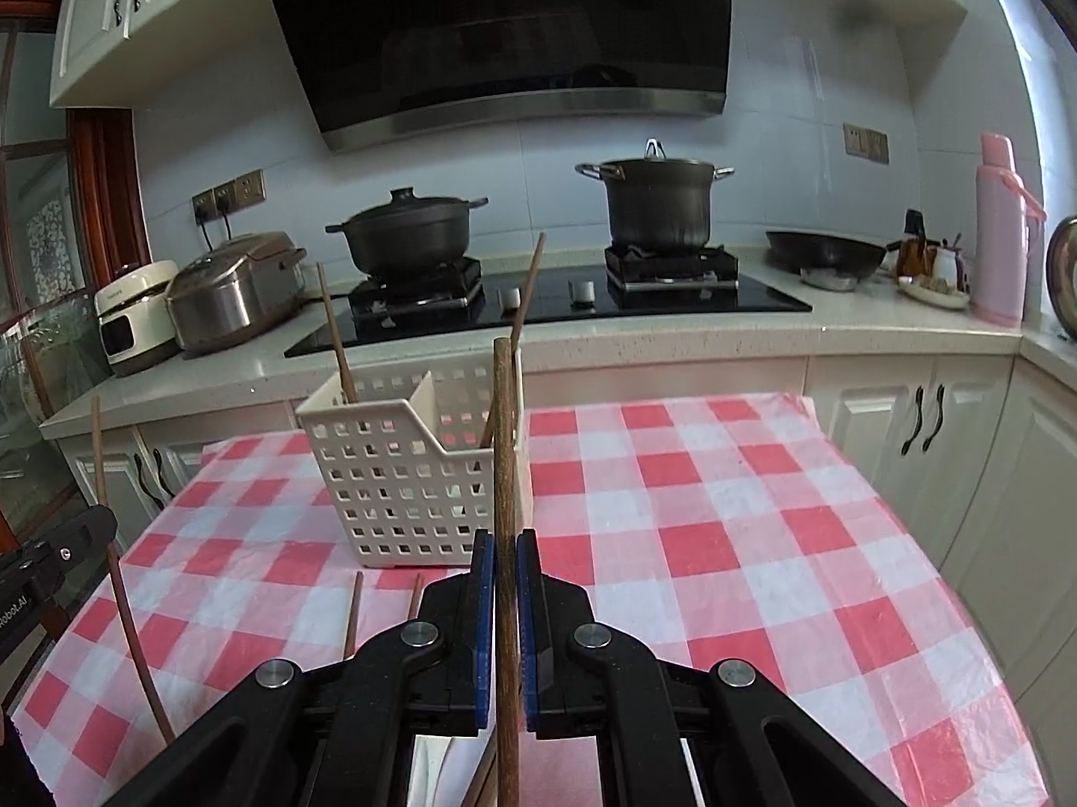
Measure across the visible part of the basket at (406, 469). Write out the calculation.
Real span: about 16.1 cm
Edges: (394, 362), (397, 565)
Span in pixels = sqrt((397 - 394)^2 + (565 - 362)^2) = 203 px
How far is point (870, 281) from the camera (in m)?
0.746
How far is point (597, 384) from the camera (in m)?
0.563
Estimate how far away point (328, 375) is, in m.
0.572
